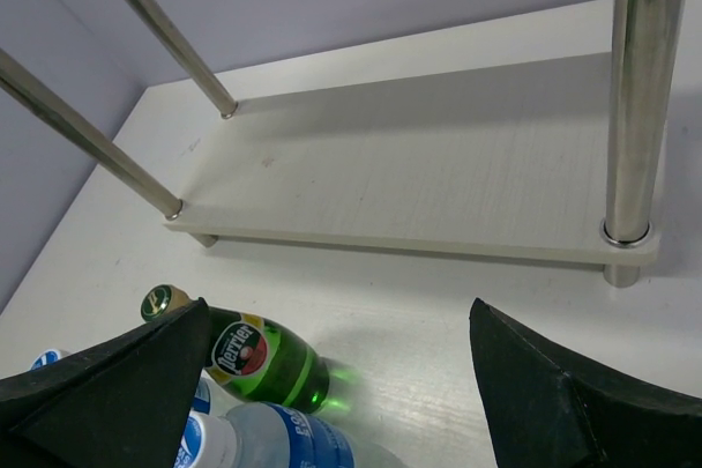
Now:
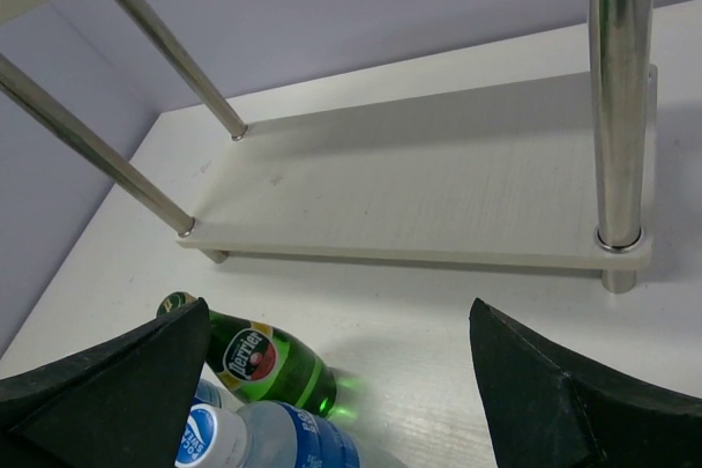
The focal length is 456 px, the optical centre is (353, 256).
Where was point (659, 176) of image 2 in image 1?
[666, 165]
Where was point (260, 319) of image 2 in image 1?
[250, 309]
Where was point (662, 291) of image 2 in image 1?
[665, 286]
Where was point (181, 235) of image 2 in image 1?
[169, 217]
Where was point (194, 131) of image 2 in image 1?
[182, 107]
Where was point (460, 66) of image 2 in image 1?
[460, 44]
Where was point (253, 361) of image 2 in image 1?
[243, 355]
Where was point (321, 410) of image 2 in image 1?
[313, 403]
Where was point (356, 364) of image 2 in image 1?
[349, 355]
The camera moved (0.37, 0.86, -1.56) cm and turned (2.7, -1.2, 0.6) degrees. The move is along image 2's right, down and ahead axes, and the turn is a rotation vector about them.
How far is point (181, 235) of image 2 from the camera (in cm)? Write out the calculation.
Match in image 1: (169, 217)
Lens distortion: small
Corrected for the turn = (169, 217) rotated by (-2.7, 1.2, -0.6) degrees = (180, 241)
Shift in y = 241 - 235 = 6 px, too small to triangulate
Estimated depth ≈ 55.2 cm
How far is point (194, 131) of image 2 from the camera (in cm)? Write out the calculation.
Match in image 1: (182, 107)
Lens distortion: small
Corrected for the turn = (182, 107) rotated by (-2.7, 1.2, -0.6) degrees = (194, 133)
Shift in y = 133 - 131 = 2 px, too small to triangulate
Estimated depth ≈ 83.7 cm
